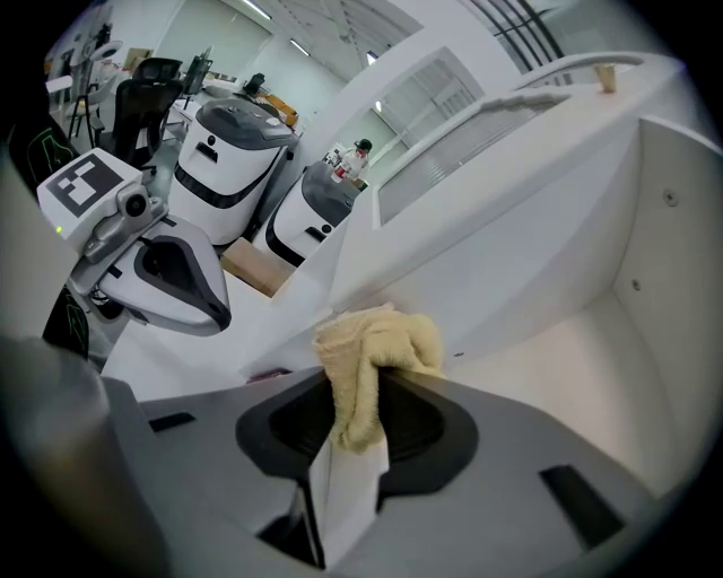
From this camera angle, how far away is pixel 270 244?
3.006 ft

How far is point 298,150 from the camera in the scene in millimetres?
1044

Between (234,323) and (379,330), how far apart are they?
596 millimetres

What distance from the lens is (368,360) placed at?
0.095 meters

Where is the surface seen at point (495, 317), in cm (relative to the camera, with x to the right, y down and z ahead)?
(13.9, 3.3, 15.1)

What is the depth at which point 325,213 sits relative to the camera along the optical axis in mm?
807

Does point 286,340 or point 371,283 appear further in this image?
point 286,340

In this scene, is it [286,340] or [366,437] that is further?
[286,340]

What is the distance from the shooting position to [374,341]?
0.097m

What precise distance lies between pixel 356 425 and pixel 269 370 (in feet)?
1.044

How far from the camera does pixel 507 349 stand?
21.0 cm

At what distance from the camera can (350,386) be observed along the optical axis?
0.094 m

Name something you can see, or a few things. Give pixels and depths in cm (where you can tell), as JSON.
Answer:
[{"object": "cloth", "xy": [379, 343], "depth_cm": 9.6}, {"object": "shelf", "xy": [576, 371]}]

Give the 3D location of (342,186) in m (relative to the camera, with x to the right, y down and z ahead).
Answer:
(-0.116, -0.581, 0.903)

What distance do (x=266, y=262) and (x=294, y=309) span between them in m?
0.492

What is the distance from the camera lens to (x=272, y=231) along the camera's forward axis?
88.9 centimetres

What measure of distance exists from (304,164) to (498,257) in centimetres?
148.1

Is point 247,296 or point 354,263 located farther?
point 247,296
